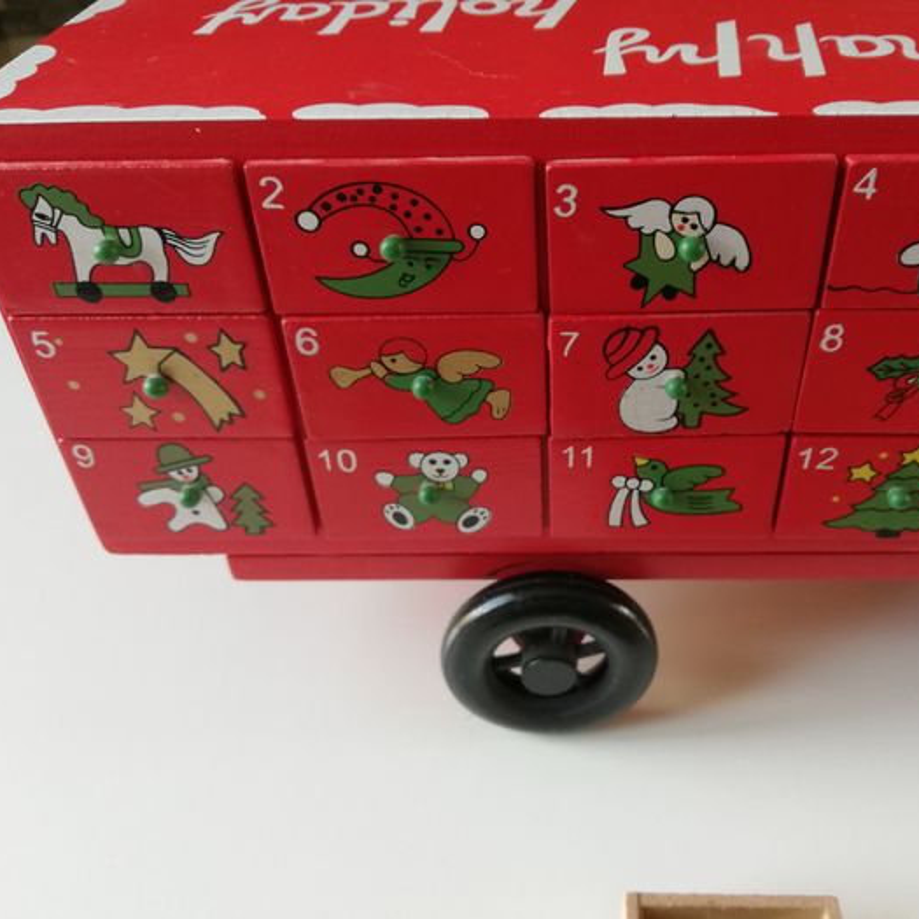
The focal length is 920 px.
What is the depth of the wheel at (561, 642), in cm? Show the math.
Edge pixels: (441, 652), (657, 652)
True span ≈ 6.3 cm
Span in the image = 657 − 441 = 216 px
Depth = focal length × true span / span in the image = 920 × 6.3 / 216 = 26.8 cm
